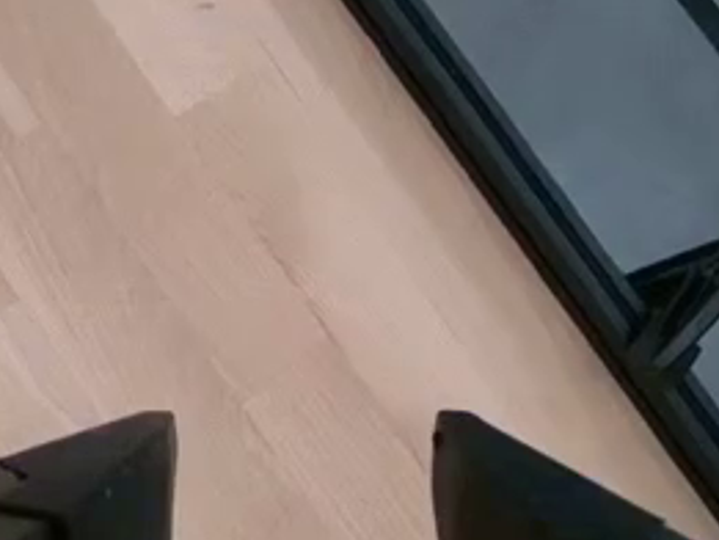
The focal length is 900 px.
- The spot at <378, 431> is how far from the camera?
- Its depth is about 36.5 cm.
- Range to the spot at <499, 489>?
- Estimated at 8.8 cm.
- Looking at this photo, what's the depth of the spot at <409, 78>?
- It's about 41.6 cm away.
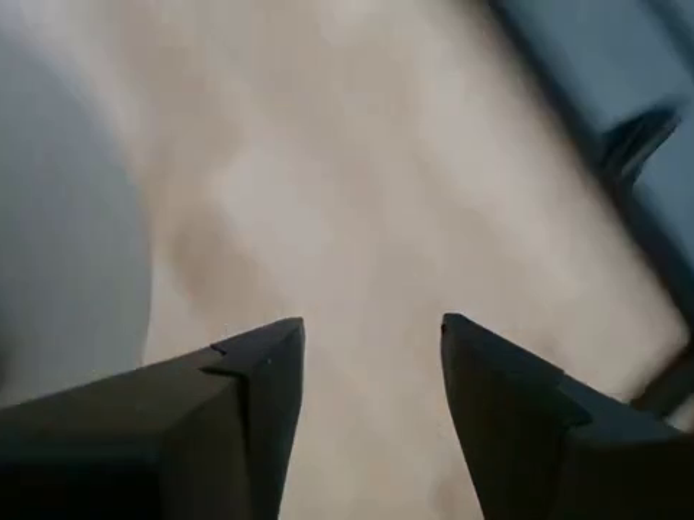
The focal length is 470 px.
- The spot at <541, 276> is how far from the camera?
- Its depth is about 36.2 cm.
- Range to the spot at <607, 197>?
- Estimated at 37.6 cm.
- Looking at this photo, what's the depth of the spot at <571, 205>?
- It's about 37.4 cm away.
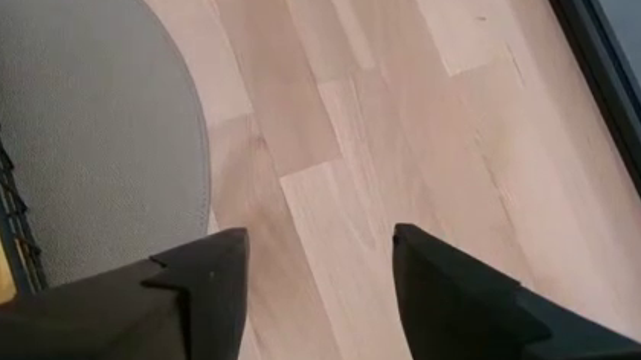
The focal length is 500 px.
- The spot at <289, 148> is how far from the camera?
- Its depth is about 34.0 cm.
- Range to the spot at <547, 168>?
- Estimated at 37.4 cm.
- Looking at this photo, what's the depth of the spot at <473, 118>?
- It's about 37.0 cm away.
